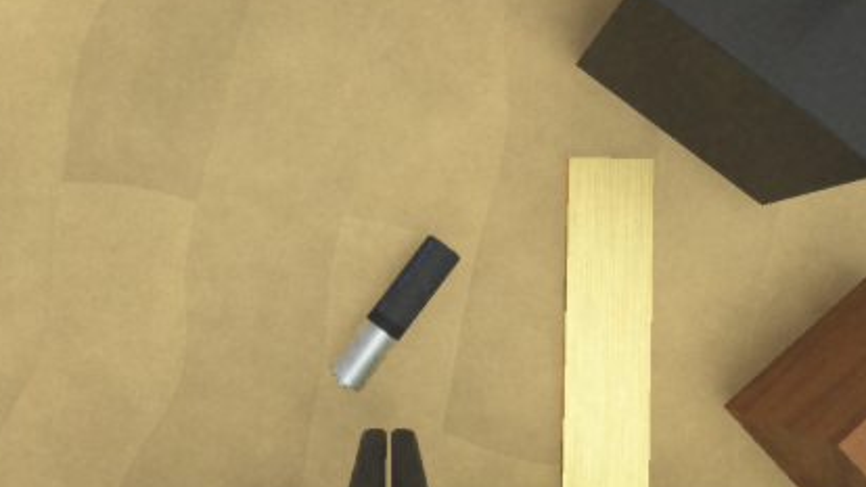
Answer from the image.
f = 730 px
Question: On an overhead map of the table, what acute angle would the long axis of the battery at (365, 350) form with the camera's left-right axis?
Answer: 53 degrees.

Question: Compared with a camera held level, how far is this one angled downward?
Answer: 85 degrees.

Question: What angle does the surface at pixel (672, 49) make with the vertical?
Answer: 0 degrees.

